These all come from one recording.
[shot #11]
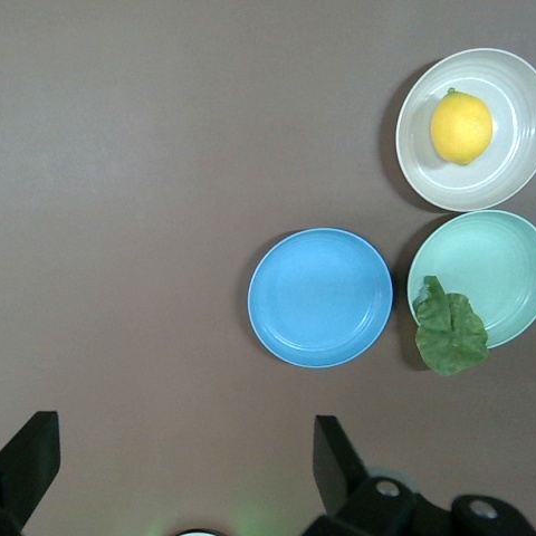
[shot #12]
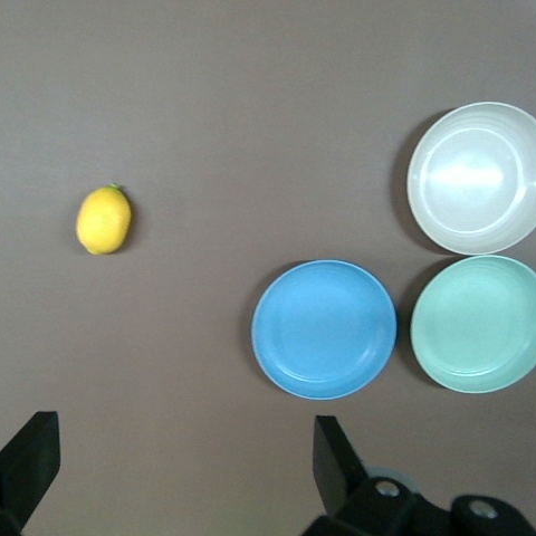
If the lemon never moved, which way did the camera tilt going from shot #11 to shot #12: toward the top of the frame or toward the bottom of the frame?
Toward the top of the frame
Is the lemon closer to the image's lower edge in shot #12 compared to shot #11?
Yes
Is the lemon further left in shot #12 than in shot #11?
Yes
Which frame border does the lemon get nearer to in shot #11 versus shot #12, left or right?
Right
